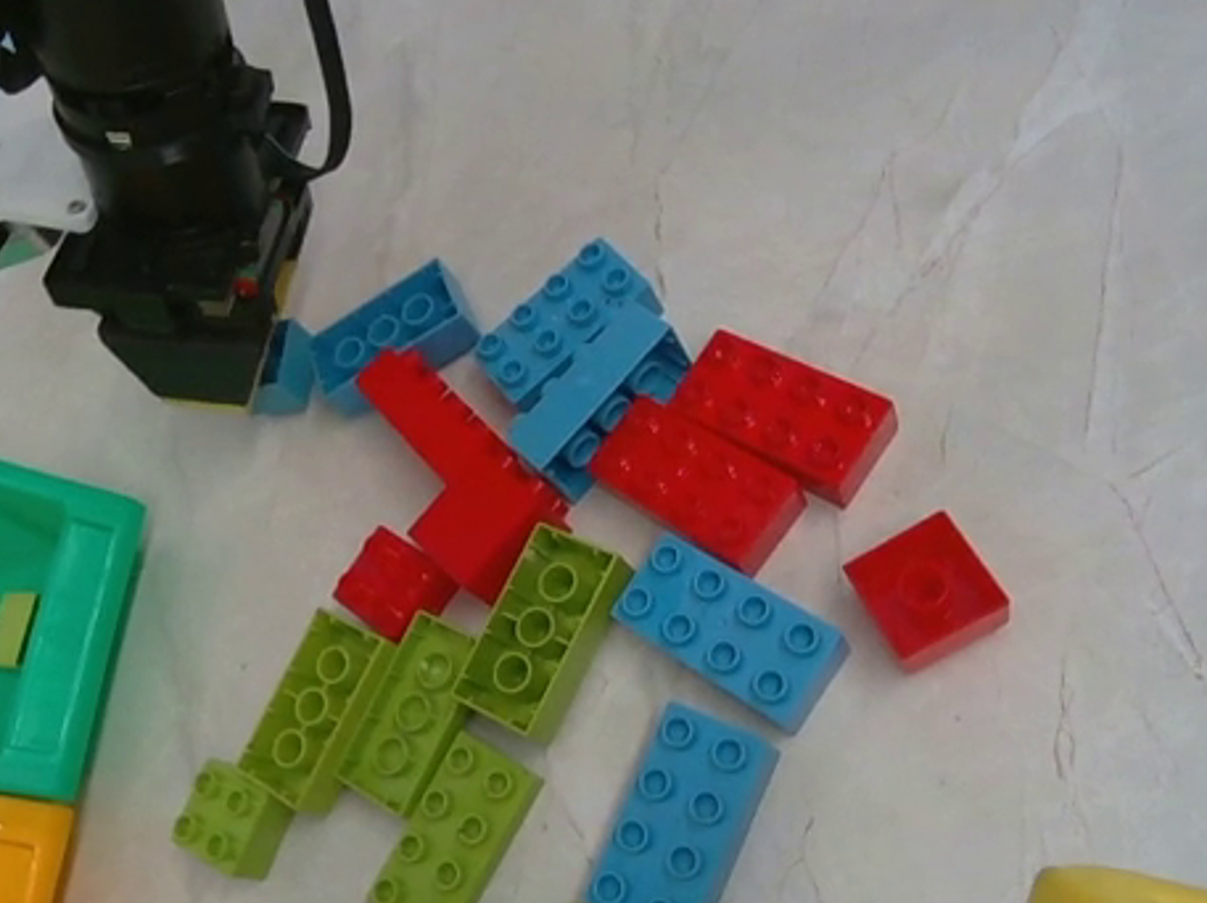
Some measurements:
Pushing the red lego @ (925, 590) over toward the blue brick @ (421, 312): left or right, camera view?
left

In image coordinates where x increases rightward, what sign, positive or negative, does the horizontal displacement from the blue brick @ (421, 312) to the square blue lego @ (698, 788) have?
positive

If the red lego @ (925, 590) were spun around to face directly away from the square blue lego @ (698, 788), which side of the picture would it be facing, right or left?
right

